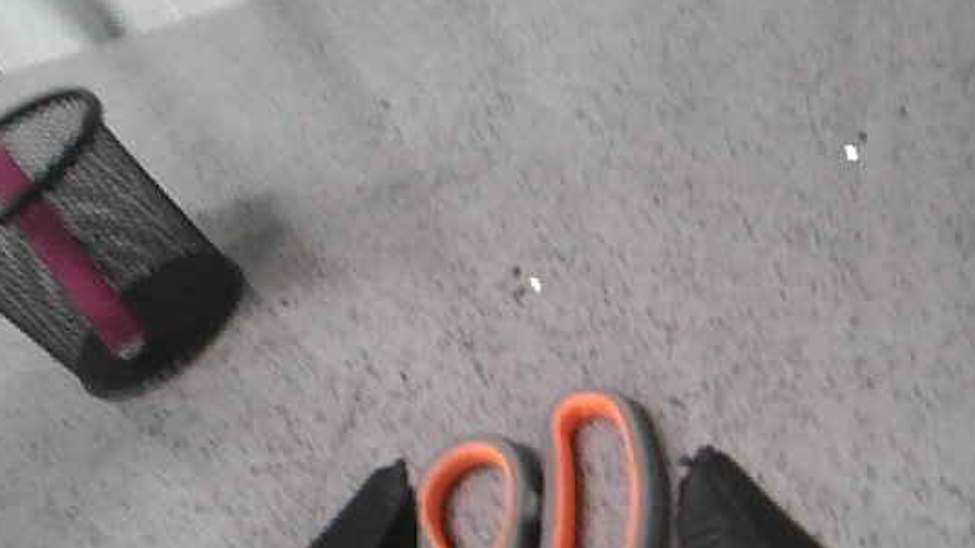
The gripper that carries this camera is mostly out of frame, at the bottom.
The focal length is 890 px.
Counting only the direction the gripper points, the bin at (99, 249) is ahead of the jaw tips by 24 cm.
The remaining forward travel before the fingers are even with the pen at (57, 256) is 23 cm.
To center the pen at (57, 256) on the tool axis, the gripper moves 19 cm left and 4 cm down.
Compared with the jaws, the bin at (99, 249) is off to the left.
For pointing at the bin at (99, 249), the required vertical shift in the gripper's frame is down.
